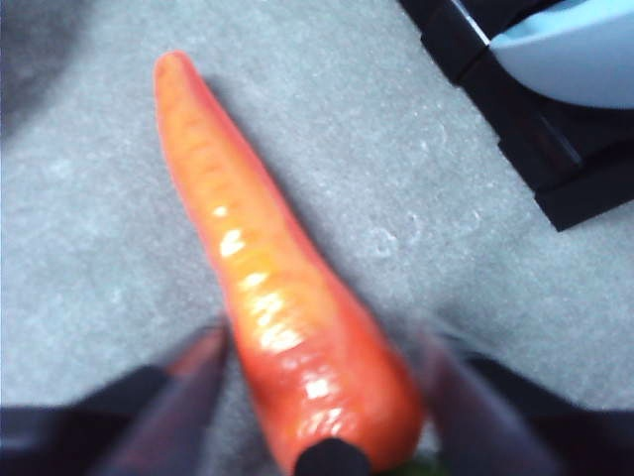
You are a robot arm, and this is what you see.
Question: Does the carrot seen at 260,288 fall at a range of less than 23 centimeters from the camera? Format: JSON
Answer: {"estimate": true}

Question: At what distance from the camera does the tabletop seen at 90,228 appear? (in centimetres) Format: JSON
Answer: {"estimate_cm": 14.3}

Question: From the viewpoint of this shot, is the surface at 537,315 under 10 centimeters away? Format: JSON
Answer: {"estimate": false}

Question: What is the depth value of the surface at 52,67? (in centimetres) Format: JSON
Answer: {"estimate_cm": 15.5}

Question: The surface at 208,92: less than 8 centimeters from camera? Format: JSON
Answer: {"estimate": false}

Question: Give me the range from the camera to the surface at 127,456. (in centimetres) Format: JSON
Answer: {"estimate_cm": 7.0}

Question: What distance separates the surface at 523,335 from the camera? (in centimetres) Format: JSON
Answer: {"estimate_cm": 15.7}

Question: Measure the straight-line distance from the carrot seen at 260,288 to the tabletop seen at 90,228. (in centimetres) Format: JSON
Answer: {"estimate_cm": 6.7}

